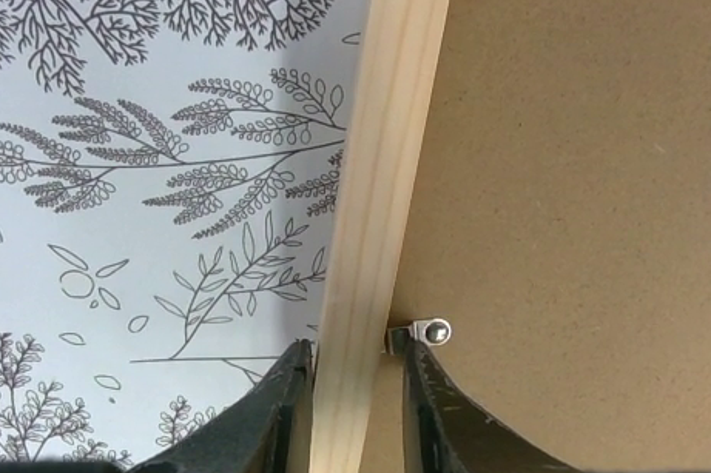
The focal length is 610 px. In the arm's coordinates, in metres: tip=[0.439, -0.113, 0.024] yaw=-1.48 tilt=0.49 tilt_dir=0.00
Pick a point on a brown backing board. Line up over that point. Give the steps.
Brown backing board: at (628, 234)
Spot straight below the gripper: (357, 357)
Gap right in the image: about 0.068 m
Gap up in the image: about 0.029 m
Image right, in the arm's axes = (cos(yaw), sin(yaw)) = (cos(-1.48), sin(-1.48)) = (0.091, -0.996)
Image up, in the arm's axes = (-sin(yaw), cos(yaw)) = (0.996, 0.091)
Move = gap right * image right + gap up * image up = 0.068 * (0.091, -0.996) + 0.029 * (0.996, 0.091) = (0.035, -0.065) m
New position = tip + move = (0.439, -0.113) + (0.035, -0.065) = (0.474, -0.178) m
Length of the move = sqrt(0.035^2 + (-0.065)^2) = 0.074 m
Lined up to begin with (within 0.02 m)? 0.074 >= 0.02, so no
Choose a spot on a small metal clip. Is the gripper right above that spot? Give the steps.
Small metal clip: at (434, 332)
Spot straight below the gripper: (357, 357)
Gap right in the image: about 0.020 m
Gap up in the image: about 0.002 m
Image right, in the arm's axes = (cos(yaw), sin(yaw)) = (cos(-1.48), sin(-1.48)) = (0.091, -0.996)
Image up, in the arm's axes = (-sin(yaw), cos(yaw)) = (0.996, 0.091)
Move = gap right * image right + gap up * image up = 0.020 * (0.091, -0.996) + 0.002 * (0.996, 0.091) = (0.004, -0.020) m
New position = tip + move = (0.439, -0.113) + (0.004, -0.020) = (0.443, -0.133) m
Length of the move = sqrt(0.004^2 + (-0.020)^2) = 0.02040 m
Lined up (within 0.02 m)? 0.02040 >= 0.02, so no
